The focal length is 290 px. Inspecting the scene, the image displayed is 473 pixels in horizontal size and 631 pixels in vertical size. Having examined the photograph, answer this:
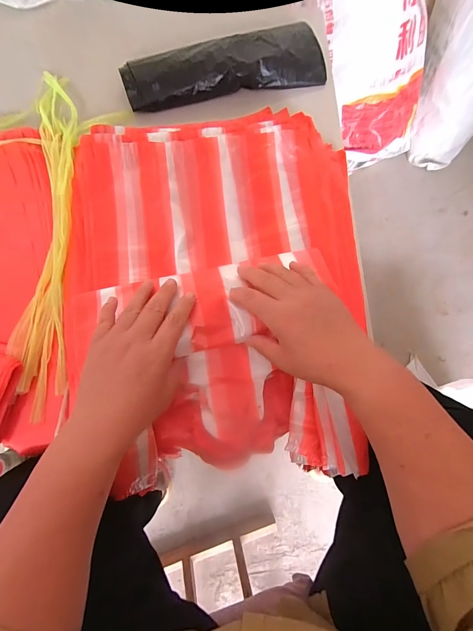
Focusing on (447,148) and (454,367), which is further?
(447,148)

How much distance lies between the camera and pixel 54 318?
1.258 feet

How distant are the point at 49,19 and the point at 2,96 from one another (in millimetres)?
174

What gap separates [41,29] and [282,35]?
47.0cm

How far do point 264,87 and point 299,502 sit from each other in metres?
0.92

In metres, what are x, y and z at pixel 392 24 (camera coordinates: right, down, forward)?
(0.358, -0.665, 0.669)

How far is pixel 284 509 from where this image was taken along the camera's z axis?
2.410 ft

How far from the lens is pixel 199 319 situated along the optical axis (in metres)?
0.33

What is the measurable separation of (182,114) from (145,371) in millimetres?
477

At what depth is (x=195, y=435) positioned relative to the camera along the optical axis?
346 mm

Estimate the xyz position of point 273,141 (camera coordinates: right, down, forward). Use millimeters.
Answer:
(52, -242, 408)

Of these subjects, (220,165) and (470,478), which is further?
(220,165)

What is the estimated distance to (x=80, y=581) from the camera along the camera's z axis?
0.793ft

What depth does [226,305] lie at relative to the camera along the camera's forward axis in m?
0.34

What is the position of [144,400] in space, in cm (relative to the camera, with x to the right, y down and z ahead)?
(-8.7, 7.9, 27.4)

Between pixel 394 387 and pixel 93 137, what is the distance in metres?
0.47

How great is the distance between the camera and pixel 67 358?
0.38m

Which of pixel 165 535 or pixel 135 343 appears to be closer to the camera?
pixel 135 343

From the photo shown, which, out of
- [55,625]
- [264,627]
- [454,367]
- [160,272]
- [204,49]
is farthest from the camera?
[454,367]

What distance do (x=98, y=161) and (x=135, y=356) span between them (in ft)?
0.93

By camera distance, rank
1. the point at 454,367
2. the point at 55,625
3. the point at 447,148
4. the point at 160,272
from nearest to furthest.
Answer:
the point at 55,625 < the point at 160,272 < the point at 454,367 < the point at 447,148

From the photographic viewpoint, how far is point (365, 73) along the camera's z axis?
2.396 feet

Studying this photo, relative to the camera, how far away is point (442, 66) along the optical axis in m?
0.81
